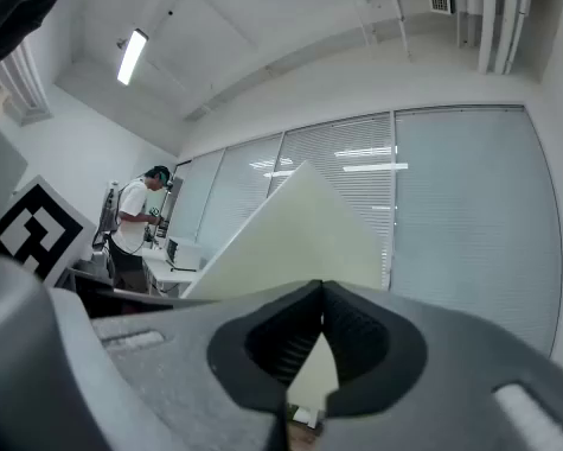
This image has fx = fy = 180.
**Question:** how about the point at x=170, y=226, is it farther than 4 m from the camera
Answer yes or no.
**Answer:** No

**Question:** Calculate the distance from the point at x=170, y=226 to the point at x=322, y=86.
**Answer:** About 3.38 m

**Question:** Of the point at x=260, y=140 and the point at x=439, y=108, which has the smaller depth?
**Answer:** The point at x=439, y=108

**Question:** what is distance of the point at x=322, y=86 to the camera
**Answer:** About 1.66 m

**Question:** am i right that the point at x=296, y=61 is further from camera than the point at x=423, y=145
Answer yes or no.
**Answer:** Yes

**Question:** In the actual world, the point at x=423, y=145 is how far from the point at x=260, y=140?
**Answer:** About 1.81 m

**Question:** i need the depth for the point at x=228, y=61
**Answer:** About 2.22 m

